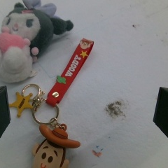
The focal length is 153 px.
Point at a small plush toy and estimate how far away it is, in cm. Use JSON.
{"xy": [19, 42], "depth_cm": 16.4}
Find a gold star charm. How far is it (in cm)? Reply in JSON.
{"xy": [21, 102], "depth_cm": 17.7}
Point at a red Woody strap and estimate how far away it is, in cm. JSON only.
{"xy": [70, 71], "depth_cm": 19.7}
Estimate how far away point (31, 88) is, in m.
0.190
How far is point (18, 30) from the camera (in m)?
0.176
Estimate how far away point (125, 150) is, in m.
0.155
